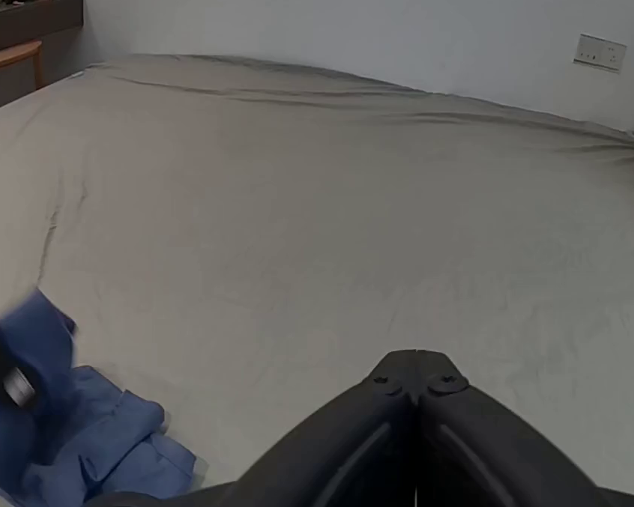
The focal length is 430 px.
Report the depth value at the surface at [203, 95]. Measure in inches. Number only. 44.8
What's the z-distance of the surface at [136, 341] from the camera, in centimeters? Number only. 47.8
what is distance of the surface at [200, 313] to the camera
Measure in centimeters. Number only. 52.0
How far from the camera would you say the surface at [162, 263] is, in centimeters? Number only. 58.6
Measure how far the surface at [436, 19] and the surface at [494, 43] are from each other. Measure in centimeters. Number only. 20.4
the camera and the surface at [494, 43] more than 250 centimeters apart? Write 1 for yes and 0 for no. 0
